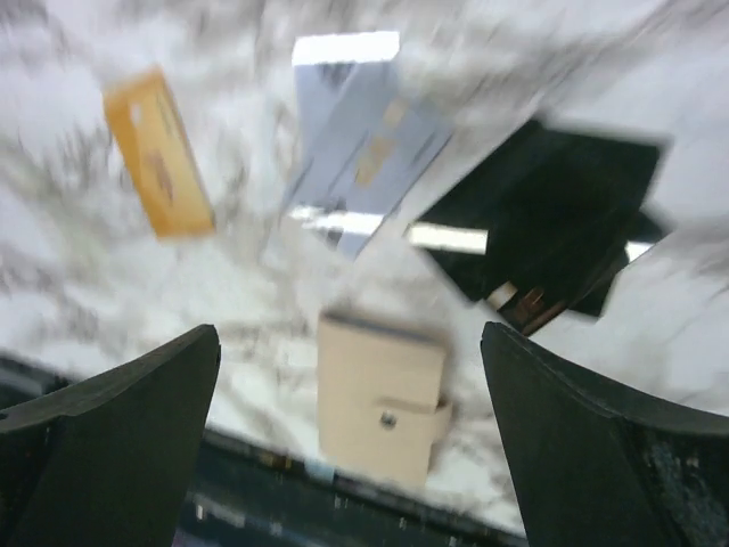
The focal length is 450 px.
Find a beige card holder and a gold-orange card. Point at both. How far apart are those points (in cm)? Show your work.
Beige card holder: pixel (383, 415), depth: about 27.4 cm
Gold-orange card: pixel (142, 116), depth: about 26.9 cm
Difference in the image plane: about 23.3 cm
Depth difference = 27.4 - 26.9 = 0.5 cm
Straight-line distance = sqrt(difference in the image plane^2 + depth difference^2) = sqrt(23.3^2 + 0.5^2) = 23.3 cm
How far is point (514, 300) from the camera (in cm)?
22.5
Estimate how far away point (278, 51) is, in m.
0.224
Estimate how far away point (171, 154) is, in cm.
27.2
